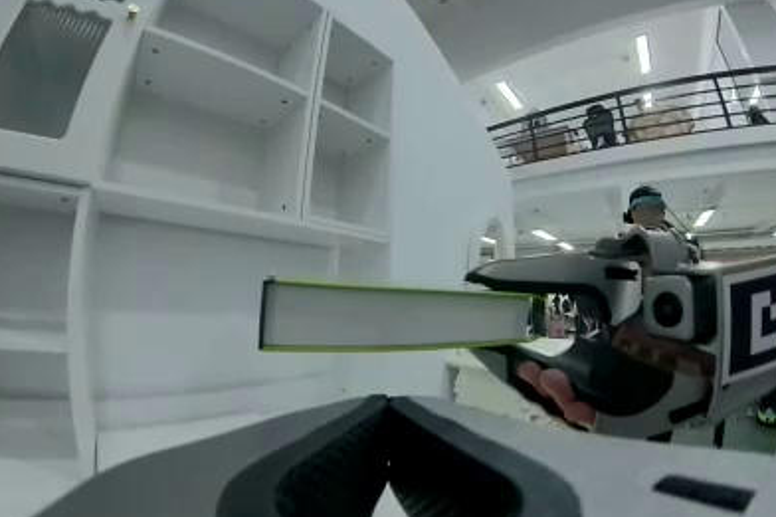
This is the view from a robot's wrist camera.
Checking: how far is the book from my camera right now? Write numbers in words. Answer: Five inches.
Before the grasp: does the book fit within a 0.61 inches grip aperture? True or false? Answer: False.
